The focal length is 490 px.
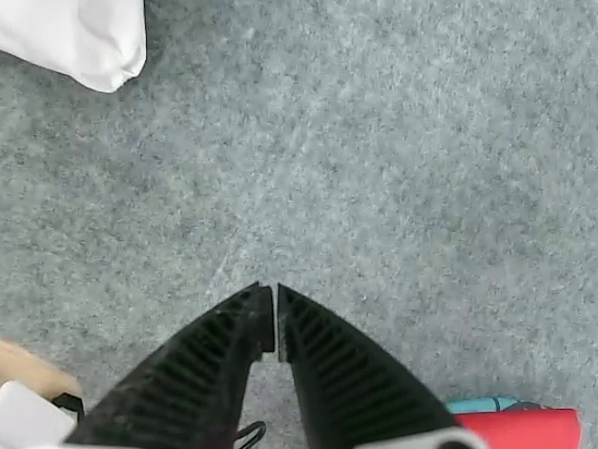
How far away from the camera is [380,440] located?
0.081 m

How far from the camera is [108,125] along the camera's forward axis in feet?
0.804

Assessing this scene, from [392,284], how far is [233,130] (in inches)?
5.07

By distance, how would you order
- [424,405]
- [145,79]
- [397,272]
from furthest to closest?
[397,272] → [145,79] → [424,405]

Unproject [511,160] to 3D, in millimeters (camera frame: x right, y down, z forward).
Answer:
(124, -37, 288)

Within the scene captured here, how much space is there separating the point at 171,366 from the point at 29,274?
0.627 feet

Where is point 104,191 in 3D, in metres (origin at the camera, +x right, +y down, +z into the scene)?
(-0.098, -0.017, 0.251)

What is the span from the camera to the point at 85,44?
23.6cm

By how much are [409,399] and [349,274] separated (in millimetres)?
196

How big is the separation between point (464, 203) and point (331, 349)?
0.681 feet

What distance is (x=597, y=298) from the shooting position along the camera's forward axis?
12.76 inches

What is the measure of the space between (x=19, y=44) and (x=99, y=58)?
0.115 feet

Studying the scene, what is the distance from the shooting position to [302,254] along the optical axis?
0.278m

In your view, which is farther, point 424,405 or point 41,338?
point 41,338

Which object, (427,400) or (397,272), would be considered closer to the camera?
(427,400)

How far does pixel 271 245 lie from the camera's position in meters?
0.274

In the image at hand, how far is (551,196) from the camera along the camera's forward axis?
0.300 metres

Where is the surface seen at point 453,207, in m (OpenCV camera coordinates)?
(0.091, -0.010, 0.289)

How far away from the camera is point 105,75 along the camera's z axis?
23.9 centimetres

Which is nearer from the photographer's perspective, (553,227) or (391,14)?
(391,14)

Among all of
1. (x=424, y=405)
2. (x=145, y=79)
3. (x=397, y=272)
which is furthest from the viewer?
(x=397, y=272)

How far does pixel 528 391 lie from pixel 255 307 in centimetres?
28.3

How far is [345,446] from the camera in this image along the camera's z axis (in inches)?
3.18
